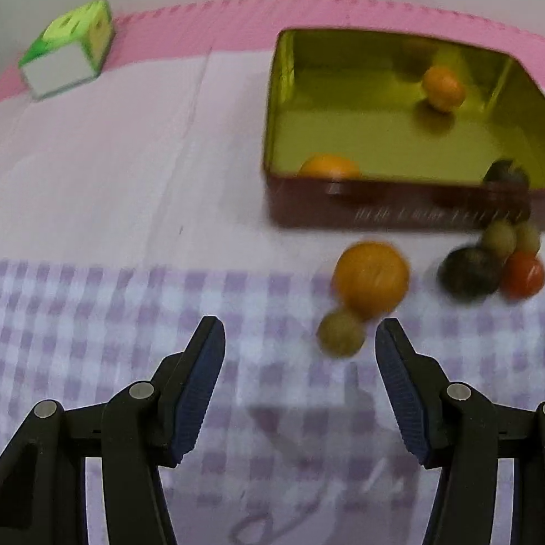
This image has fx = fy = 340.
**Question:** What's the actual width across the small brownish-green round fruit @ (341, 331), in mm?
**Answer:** Approximately 24 millimetres.

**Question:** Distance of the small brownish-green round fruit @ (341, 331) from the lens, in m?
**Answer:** Approximately 0.165 metres.

